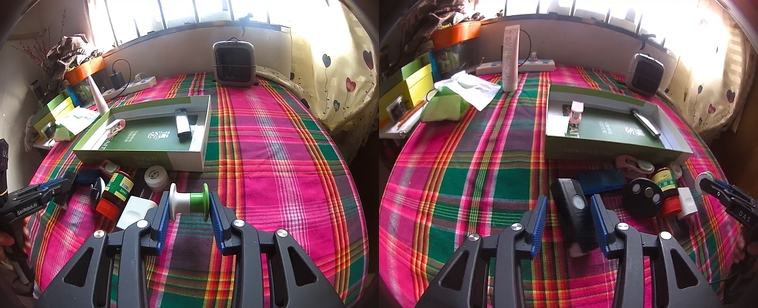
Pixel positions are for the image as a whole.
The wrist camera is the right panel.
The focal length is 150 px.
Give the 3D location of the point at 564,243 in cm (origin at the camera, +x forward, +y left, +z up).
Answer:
(11.4, 0.3, -7.3)

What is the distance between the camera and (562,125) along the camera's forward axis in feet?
0.70

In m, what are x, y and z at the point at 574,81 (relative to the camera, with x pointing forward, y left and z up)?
(0.358, -0.018, 0.221)

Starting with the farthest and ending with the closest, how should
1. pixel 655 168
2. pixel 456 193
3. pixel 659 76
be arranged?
pixel 659 76, pixel 655 168, pixel 456 193

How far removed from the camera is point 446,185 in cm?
12.5

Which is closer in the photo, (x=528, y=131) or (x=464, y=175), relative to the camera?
(x=464, y=175)

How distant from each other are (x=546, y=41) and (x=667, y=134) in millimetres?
547

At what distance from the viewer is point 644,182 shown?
0.14 metres

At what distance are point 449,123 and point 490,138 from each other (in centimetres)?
10.9

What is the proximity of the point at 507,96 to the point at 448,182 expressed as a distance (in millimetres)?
205

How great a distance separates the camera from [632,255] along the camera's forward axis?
53 mm

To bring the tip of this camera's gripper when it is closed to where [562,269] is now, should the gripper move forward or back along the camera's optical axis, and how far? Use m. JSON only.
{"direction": "back", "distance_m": 0.032}

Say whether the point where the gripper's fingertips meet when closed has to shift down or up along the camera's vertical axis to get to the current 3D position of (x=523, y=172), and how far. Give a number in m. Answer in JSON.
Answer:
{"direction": "up", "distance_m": 0.022}

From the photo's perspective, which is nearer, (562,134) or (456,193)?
(456,193)

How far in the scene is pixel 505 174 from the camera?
0.15 m

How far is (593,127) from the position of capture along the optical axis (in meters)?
0.22

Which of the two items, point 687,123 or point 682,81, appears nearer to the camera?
point 687,123

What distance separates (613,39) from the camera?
1.370ft

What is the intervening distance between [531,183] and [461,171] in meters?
0.09

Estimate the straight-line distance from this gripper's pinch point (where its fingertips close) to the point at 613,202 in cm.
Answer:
5.3

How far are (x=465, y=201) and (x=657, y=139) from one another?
31.1 centimetres

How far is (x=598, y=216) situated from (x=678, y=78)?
746mm

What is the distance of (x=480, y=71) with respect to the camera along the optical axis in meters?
0.33

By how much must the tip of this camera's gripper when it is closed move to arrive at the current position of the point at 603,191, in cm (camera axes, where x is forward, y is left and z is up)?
(2.4, -3.9, 0.1)

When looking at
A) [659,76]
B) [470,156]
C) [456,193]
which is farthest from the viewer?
[659,76]

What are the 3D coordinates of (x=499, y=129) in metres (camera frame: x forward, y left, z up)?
(0.191, 0.100, 0.045)

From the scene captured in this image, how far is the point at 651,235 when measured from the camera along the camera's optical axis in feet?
0.23
